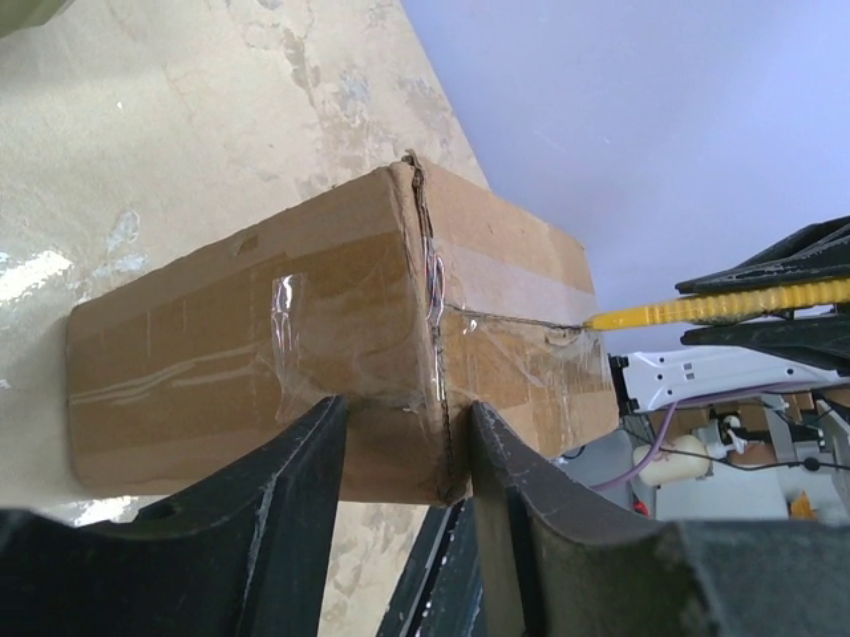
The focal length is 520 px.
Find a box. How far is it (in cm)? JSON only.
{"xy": [405, 292], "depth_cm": 14.2}
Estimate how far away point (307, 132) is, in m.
0.461
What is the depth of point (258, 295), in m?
0.172
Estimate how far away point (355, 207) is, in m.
0.153
